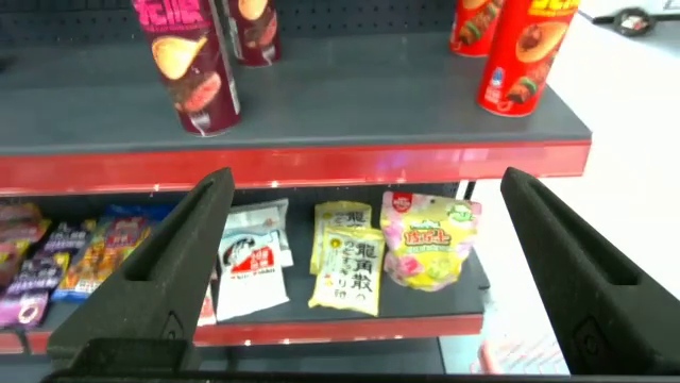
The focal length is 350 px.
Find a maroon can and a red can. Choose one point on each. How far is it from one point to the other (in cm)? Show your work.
Maroon can: at (197, 64), depth ≈ 31.5 cm
Red can: at (527, 59), depth ≈ 34.1 cm
Gap across the image ≈ 31.3 cm
Depth gap = 34.1 - 31.5 = 2.6 cm
Straight-line distance = √(gap across the image² + depth gap²) = √(31.3² + 2.6²) = 31.4 cm
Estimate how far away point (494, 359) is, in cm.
42.9
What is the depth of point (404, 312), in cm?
66.9
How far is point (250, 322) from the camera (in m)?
0.66
